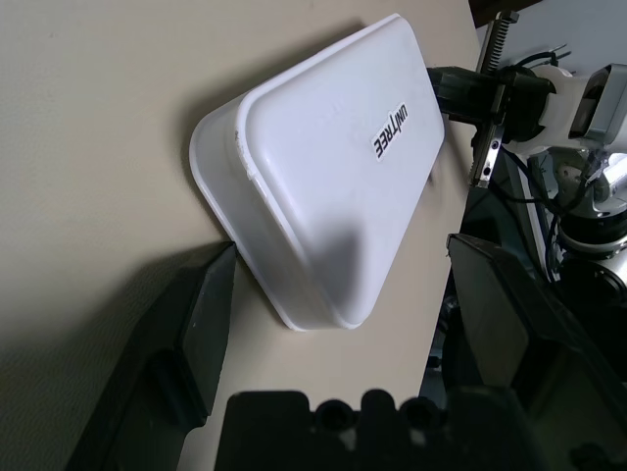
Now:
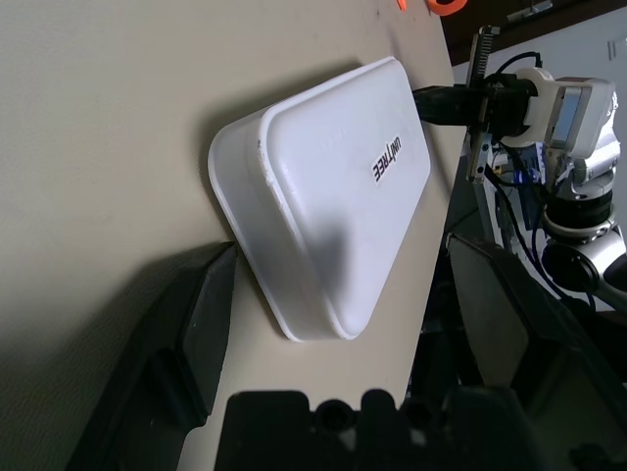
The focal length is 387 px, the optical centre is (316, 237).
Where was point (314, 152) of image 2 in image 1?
[303, 136]
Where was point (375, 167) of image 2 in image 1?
[377, 142]
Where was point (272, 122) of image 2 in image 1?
[252, 108]
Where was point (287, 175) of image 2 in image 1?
[271, 166]
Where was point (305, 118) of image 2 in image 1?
[290, 99]
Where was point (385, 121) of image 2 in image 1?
[388, 89]
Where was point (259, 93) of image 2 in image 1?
[246, 72]
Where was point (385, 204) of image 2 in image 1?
[390, 181]
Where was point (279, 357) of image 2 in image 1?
[283, 347]
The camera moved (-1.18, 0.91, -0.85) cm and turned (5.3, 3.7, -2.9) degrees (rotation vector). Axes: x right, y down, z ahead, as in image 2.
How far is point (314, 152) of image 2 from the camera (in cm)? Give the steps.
Same point in image 1: (303, 136)
Lens distortion: small
Corrected for the turn = (303, 136) rotated by (-5.3, -3.7, 2.9) degrees = (283, 172)
Shift in x = 283 − 314 = -31 px
Pixels from centre = 283 − 316 = -33 px
Depth = (focal length × move right − pixels from centre × move ahead) ÷ shift = (387 × (-1.18) − (-33) × (-0.85)) ÷ (-31) = (-456.66 − 28.05) ÷ (-31) = -484.71 ÷ (-31) = 15.6 cm
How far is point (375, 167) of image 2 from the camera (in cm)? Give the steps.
Same point in image 1: (377, 142)
Lens distortion: small
Corrected for the turn = (377, 142) rotated by (-5.3, -3.7, 2.9) degrees = (354, 182)
Shift in x = 354 − 375 = -21 px
Pixels from centre = 354 − 316 = 38 px
Depth = (focal length × move right − pixels from centre × move ahead) ÷ shift = (387 × (-1.18) − 38 × (-0.85)) ÷ (-21) = (-456.66 − (-32.3)) ÷ (-21) = -424.36 ÷ (-21) = 20.2 cm
